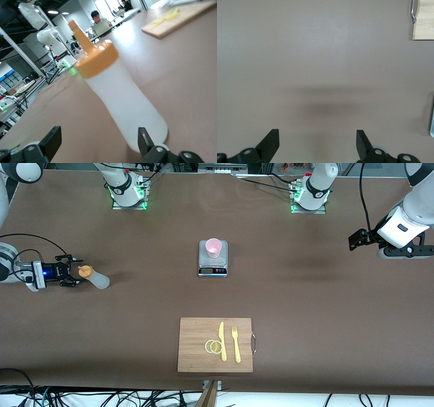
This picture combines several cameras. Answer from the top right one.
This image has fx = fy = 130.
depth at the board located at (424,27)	49.5 cm.
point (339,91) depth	55.9 cm.
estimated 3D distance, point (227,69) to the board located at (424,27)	81.9 cm.
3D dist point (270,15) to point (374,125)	63.4 cm.
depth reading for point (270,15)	51.8 cm.
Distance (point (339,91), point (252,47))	40.9 cm.
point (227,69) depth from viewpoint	56.6 cm.
